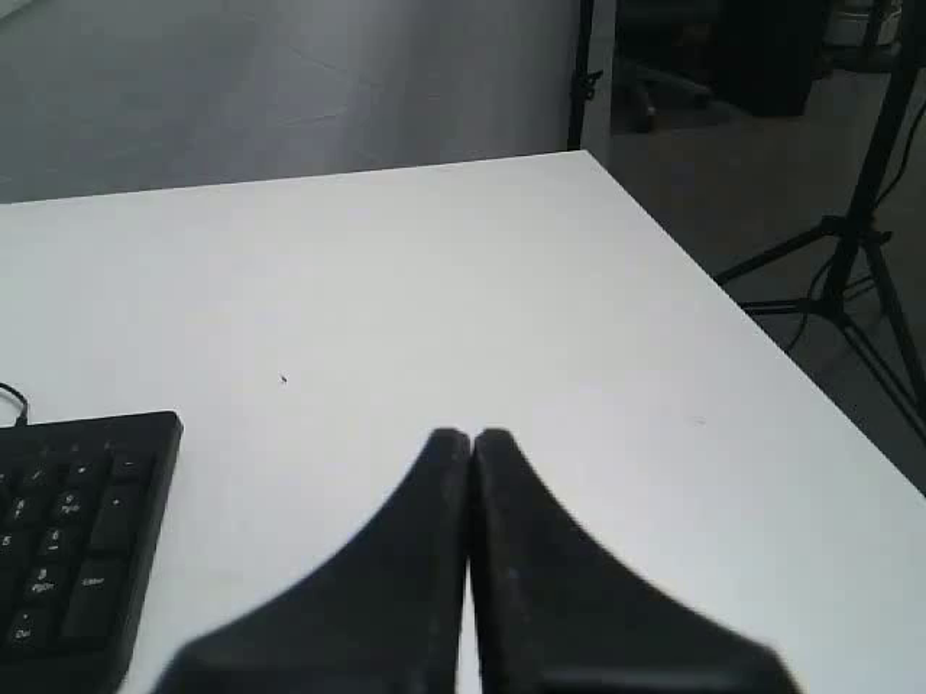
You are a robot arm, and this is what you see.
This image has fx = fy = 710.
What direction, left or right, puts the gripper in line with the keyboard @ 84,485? left
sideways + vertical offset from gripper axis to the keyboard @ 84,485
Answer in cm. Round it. left 17 centimetres, then down 11 centimetres
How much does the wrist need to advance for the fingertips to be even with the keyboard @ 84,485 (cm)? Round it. approx. 18 centimetres
